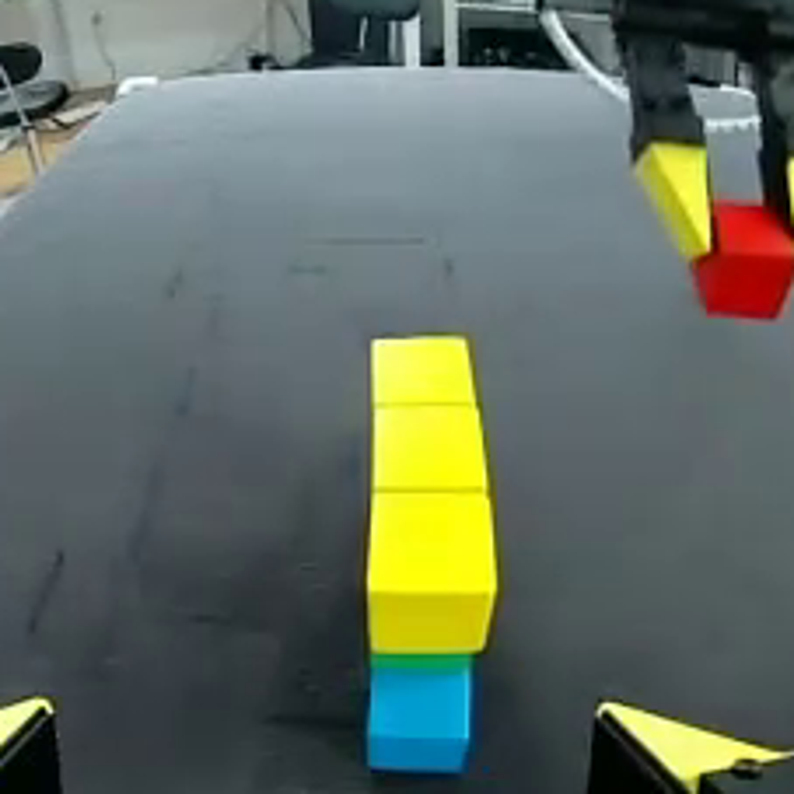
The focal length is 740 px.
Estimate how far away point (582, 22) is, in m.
2.458
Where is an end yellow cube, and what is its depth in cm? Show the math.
Pixel: (414, 369)
Edges: (372, 373), (470, 369)
Apparent size = √((470 - 372)² + (373 - 369)²) = 98 px
Real size ≈ 3.1 cm
Depth = focal length · real size / apparent size = 740 · 3.1 / 98 = 23.4 cm
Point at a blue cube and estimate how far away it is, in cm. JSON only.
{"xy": [421, 701], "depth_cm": 20.8}
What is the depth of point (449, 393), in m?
0.217
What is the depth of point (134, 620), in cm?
27.1
